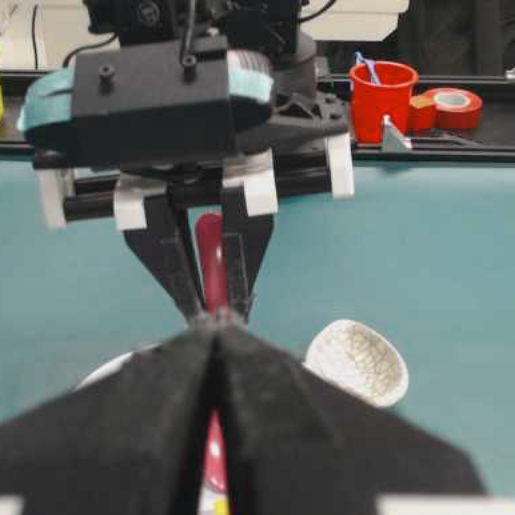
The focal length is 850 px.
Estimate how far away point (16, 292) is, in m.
0.60
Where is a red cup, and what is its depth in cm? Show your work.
Location: (383, 98)
Opposite edges: (350, 98), (409, 110)
Size in pixels = √((409 - 350)² + (110 - 98)²) = 60 px
Actual size ≈ 5.6 cm
Depth = focal length × actual size / size in pixels = 850 × 5.6 / 60 = 79.3 cm
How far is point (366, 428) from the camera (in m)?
0.07
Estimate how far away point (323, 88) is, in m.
0.86
